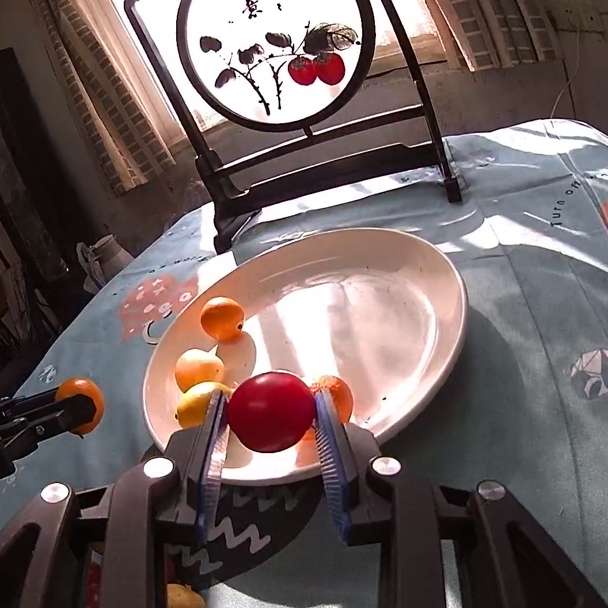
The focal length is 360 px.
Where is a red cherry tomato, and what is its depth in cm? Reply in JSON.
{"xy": [273, 409], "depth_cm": 11.0}
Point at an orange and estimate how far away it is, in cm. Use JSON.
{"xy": [221, 315], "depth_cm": 30.9}
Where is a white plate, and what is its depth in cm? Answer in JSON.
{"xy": [369, 307], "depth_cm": 27.9}
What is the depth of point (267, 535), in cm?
17.0
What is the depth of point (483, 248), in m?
0.276
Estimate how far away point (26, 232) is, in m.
1.515
